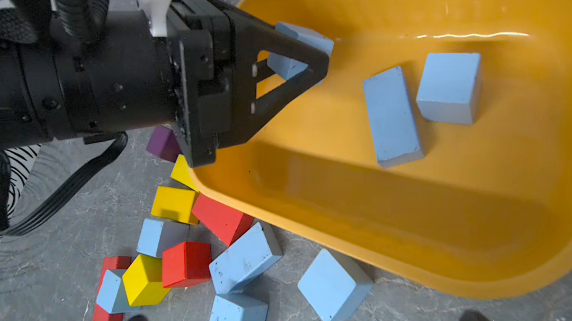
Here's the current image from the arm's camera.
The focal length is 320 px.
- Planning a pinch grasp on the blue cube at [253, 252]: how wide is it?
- 3.2 cm.
